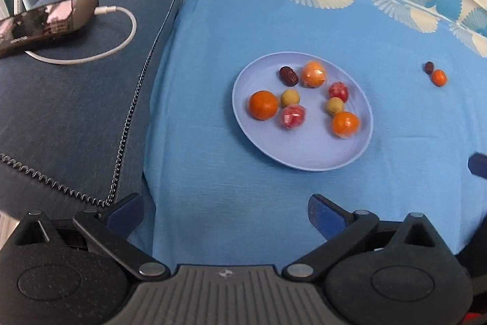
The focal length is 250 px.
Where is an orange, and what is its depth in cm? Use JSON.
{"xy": [264, 103], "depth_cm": 31.7}
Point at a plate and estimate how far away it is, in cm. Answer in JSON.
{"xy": [311, 147], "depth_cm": 31.3}
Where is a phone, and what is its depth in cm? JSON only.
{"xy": [30, 29], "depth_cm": 18.5}
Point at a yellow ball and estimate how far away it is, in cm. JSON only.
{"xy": [290, 97], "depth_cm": 32.9}
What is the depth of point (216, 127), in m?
0.326
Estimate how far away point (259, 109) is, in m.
0.318
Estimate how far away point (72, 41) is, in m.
0.203
